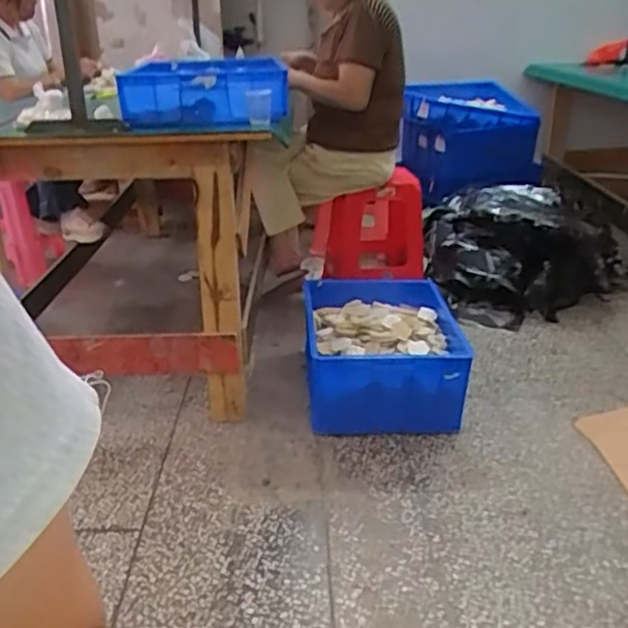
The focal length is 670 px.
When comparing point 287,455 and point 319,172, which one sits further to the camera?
point 319,172

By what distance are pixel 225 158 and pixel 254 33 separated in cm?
152.0

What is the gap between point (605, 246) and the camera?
2.474 meters

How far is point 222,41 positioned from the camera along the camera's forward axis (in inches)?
104.52

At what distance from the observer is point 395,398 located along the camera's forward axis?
1587 millimetres

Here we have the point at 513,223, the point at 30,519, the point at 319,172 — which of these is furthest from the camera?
the point at 513,223

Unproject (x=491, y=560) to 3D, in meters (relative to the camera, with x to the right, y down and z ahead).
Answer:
(0.348, 0.483, 1.305)

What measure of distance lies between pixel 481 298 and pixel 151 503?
4.479ft

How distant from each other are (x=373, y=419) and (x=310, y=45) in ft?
4.768

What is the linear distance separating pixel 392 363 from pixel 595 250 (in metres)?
1.234

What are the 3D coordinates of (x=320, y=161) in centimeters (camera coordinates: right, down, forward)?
(2.0, -47.5, 207.3)

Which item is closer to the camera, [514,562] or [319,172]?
[514,562]

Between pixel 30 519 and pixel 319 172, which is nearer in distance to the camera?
pixel 30 519

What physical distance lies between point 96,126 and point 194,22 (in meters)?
1.326

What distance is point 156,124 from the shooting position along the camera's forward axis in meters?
1.454

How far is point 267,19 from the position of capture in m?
2.596

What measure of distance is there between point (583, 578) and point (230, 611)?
664 mm

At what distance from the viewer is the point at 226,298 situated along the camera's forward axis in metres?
1.548

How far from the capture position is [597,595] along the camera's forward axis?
1.222 metres

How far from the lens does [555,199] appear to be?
2591mm

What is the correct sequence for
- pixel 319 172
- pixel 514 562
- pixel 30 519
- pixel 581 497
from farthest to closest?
pixel 319 172 > pixel 581 497 > pixel 514 562 > pixel 30 519

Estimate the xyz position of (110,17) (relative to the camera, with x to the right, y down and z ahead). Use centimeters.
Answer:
(-79.3, -115.7, 260.4)

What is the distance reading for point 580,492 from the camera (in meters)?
1.487
